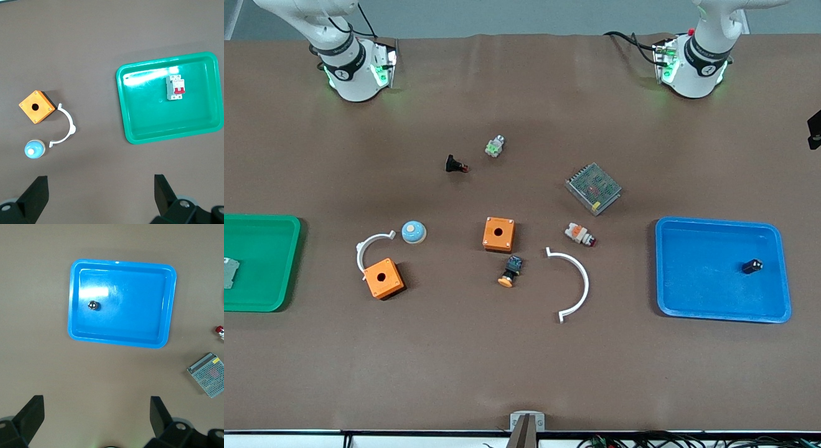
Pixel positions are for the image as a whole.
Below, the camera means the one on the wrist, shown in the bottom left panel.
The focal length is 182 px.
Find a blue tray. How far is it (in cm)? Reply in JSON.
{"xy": [121, 337], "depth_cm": 61.9}
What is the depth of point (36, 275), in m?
0.62
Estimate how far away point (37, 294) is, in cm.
62.8
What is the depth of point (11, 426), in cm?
10.4
